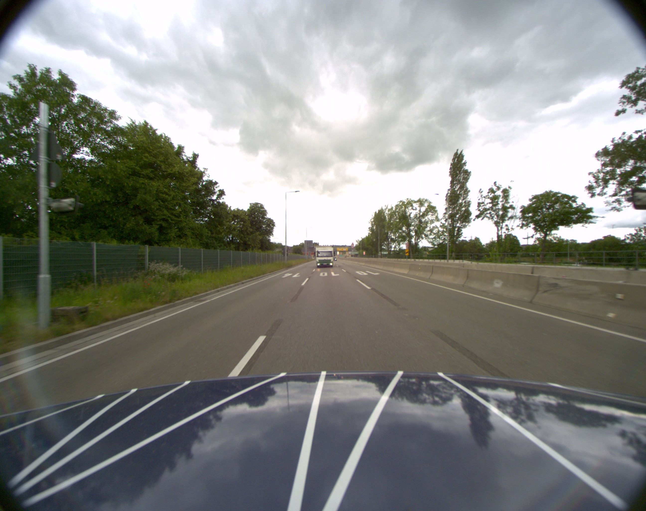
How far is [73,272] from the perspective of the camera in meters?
7.97

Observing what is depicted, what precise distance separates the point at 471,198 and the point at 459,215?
4.34 metres

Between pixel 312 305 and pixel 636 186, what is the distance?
107ft

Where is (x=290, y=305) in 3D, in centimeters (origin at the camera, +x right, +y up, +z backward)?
(-118, -166, -803)

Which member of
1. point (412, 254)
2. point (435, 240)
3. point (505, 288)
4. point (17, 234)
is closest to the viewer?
point (505, 288)

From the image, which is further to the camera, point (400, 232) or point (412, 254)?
point (400, 232)

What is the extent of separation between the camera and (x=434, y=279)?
42.6 feet

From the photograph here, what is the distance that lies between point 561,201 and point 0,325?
129 feet

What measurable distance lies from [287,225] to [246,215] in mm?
16566

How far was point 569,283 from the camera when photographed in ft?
21.5

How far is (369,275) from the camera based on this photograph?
1817cm

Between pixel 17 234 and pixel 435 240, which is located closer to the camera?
pixel 17 234

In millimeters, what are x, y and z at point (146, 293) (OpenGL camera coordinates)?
(-6112, -1227, -7794)

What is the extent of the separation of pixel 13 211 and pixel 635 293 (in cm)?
2617

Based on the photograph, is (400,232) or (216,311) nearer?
(216,311)

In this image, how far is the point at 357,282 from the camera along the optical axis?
13709 mm

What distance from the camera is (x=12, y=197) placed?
11185 mm

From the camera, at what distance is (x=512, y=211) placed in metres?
33.7

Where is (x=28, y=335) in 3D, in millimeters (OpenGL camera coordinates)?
(-6098, -1596, -4675)

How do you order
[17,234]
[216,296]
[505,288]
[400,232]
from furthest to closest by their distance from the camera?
[400,232], [17,234], [216,296], [505,288]

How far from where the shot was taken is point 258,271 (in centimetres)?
2049

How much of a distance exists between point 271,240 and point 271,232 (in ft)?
8.69

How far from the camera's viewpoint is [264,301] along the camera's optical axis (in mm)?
8817
